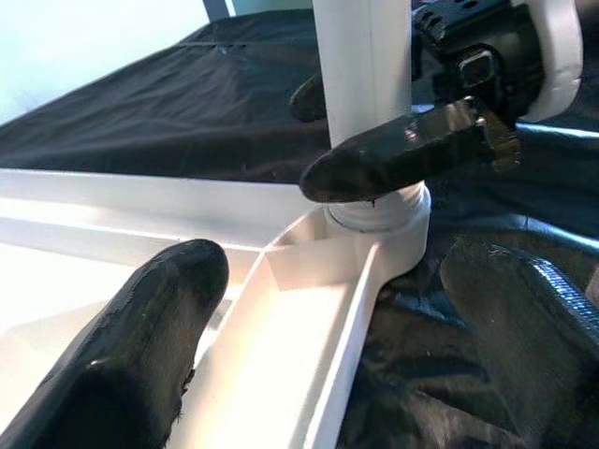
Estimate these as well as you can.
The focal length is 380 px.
**Which would the camera see as farther away: the point at [351, 93] or the point at [553, 244]?**
the point at [553, 244]

**Say how far the point at [357, 207] is from the point at [403, 356].**
6.9 cm

**how far away is the point at [121, 194] from the camera in this shot**
27.0 cm

**Say how far the point at [121, 194] is from the point at [251, 375].**
17.7 cm

**I want to know how far the point at [403, 356] is from the camera.**
15.5 cm

**How much distance lies between the point at [290, 292] and the point at [553, 244], point to point?**
12.9 cm

